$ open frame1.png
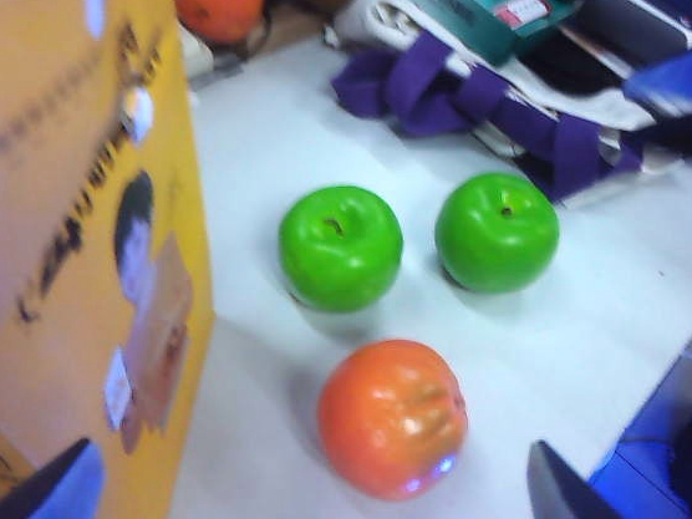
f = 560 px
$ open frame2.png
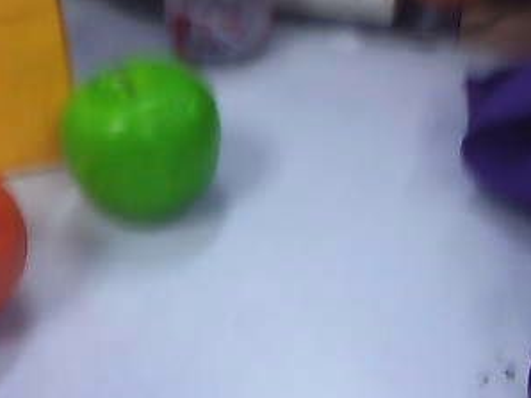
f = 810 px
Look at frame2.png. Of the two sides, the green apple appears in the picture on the left.
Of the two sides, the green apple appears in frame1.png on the right.
